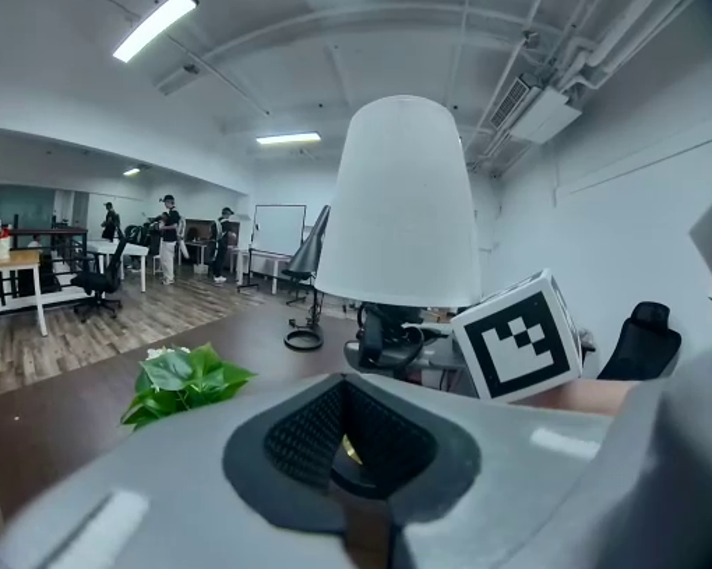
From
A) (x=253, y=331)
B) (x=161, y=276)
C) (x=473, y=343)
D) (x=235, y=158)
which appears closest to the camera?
(x=473, y=343)

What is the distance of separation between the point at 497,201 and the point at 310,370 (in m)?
4.518

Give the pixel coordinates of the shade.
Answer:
[399, 202]

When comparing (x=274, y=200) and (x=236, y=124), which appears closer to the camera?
(x=236, y=124)

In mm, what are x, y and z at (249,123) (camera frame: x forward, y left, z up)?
(3032, 1979, 3037)

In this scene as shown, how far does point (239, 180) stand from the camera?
401.2cm

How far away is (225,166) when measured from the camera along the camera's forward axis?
3.545m

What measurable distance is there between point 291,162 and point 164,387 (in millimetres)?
4993

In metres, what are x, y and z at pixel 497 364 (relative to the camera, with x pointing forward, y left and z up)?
(0.126, -0.096, -0.055)

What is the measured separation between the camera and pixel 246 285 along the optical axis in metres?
3.714

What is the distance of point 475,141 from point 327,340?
3.810 metres

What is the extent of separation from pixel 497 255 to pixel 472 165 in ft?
5.724

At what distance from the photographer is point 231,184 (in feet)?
12.570

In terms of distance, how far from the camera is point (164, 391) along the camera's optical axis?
0.200 meters

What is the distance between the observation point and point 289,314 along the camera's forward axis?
977mm

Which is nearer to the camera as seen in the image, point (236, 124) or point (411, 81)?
point (411, 81)

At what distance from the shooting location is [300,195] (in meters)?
4.192

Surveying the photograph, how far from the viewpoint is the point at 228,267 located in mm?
4568
